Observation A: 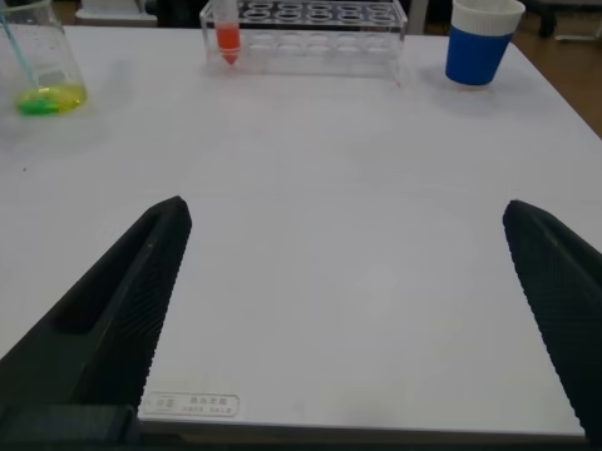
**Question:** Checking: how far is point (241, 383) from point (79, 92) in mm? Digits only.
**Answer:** 386

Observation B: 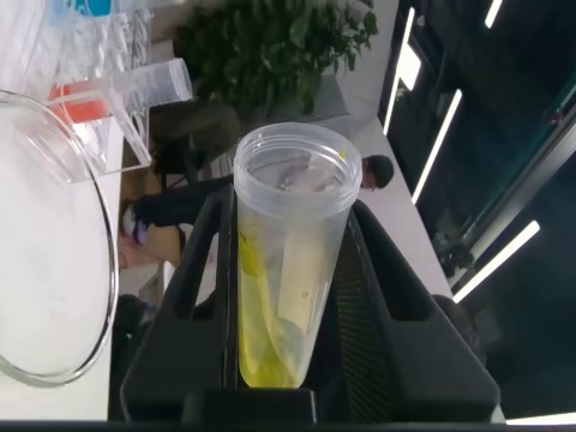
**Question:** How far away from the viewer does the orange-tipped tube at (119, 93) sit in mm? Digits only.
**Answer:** 279

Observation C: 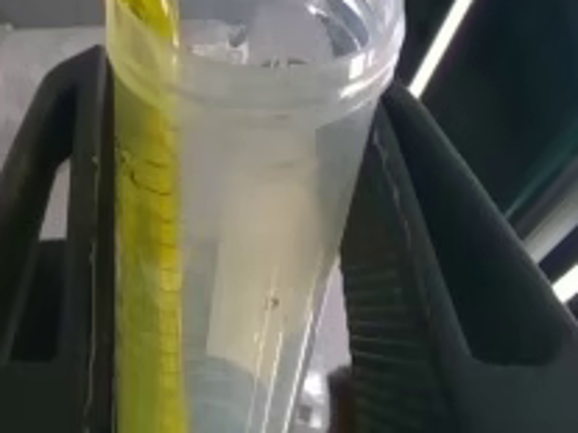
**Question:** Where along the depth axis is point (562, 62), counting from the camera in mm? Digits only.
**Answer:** 3981

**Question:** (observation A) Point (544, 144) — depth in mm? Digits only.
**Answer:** 404

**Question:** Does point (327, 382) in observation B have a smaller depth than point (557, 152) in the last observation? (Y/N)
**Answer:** Y

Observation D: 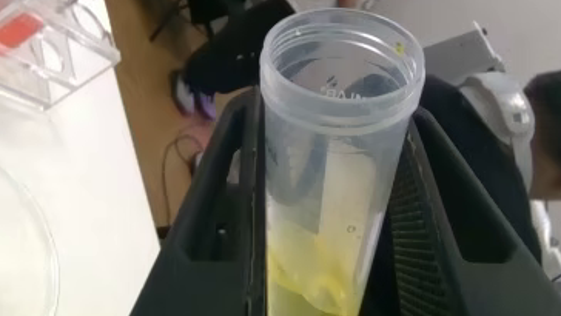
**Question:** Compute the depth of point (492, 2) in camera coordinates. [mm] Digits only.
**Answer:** 2963

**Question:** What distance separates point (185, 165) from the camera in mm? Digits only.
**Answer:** 2142

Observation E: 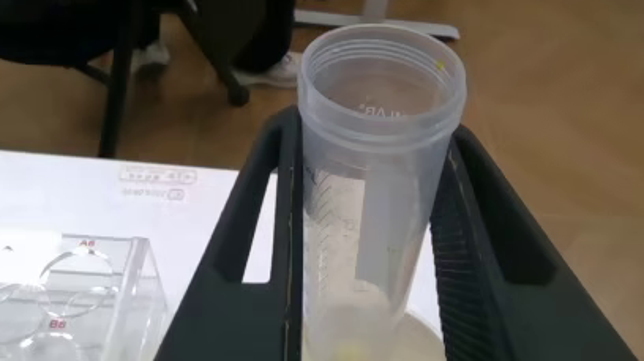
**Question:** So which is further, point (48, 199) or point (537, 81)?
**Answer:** point (537, 81)

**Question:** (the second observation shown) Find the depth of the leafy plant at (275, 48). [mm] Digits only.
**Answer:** 2726

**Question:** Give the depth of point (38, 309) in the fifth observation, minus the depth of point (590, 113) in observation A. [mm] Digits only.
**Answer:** -1691

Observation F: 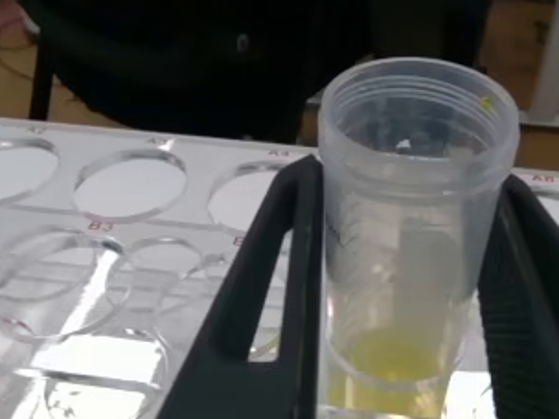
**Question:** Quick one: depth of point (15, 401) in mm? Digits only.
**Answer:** 194

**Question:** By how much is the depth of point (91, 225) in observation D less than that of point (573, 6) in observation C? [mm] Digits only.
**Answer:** 3493

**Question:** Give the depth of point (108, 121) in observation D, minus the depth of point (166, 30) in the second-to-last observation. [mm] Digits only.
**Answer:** -1088

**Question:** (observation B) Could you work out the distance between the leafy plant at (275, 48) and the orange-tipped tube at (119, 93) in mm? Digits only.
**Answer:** 2673

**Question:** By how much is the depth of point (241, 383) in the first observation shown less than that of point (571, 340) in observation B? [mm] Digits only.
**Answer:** 3379

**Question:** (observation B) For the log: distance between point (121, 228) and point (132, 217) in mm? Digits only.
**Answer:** 131

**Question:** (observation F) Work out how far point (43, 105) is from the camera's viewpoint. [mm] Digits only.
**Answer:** 1149

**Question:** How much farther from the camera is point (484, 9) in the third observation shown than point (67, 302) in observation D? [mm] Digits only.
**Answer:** 4048

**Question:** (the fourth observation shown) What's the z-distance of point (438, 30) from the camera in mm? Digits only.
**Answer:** 3060

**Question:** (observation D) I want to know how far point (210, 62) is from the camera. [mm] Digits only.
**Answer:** 2344

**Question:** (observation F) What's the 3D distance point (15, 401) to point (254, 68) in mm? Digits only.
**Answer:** 619

